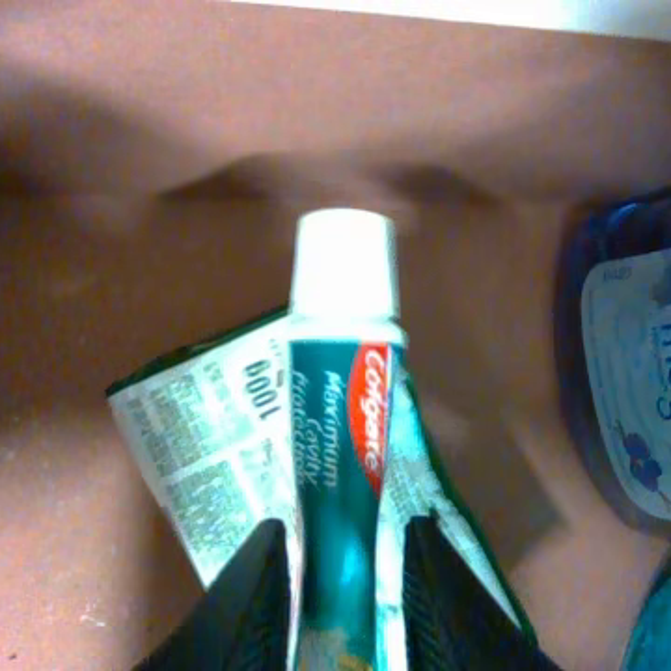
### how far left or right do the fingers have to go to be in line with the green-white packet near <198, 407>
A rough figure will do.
Something like 3 cm to the left.

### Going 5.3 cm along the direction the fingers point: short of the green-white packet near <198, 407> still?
Nope

